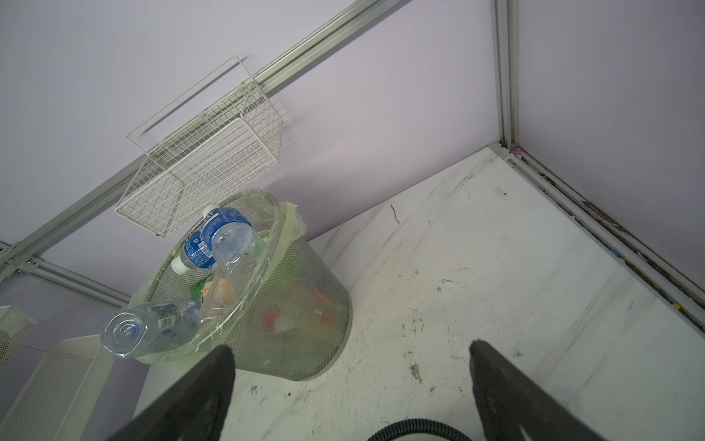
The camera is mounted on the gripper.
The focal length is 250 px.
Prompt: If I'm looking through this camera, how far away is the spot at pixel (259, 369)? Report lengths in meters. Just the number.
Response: 0.390

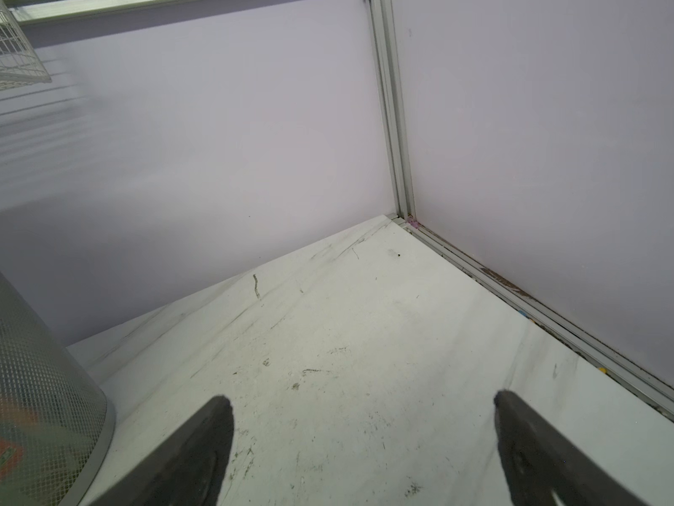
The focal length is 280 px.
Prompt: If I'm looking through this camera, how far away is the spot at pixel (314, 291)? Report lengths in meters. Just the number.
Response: 0.437

